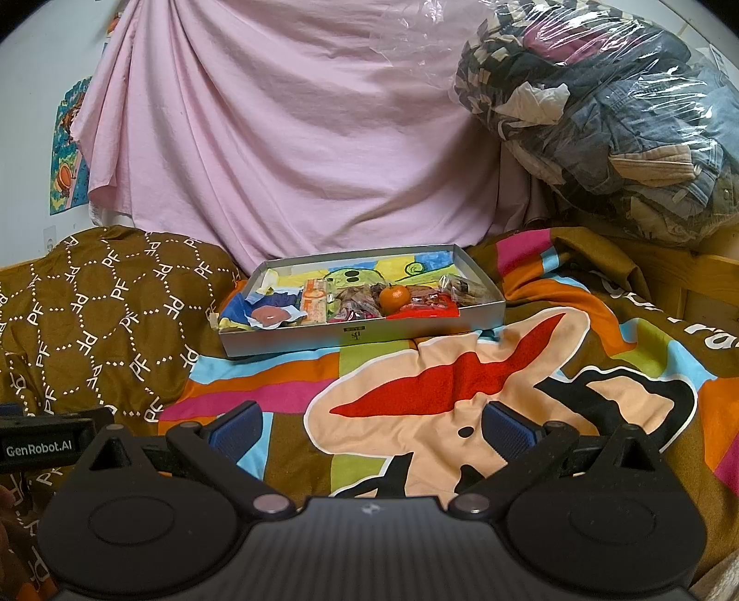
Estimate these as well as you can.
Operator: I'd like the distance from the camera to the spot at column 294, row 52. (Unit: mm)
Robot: 541 millimetres
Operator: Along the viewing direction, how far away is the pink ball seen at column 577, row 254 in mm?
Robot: No pink ball visible
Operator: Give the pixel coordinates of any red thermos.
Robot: Red thermos not found
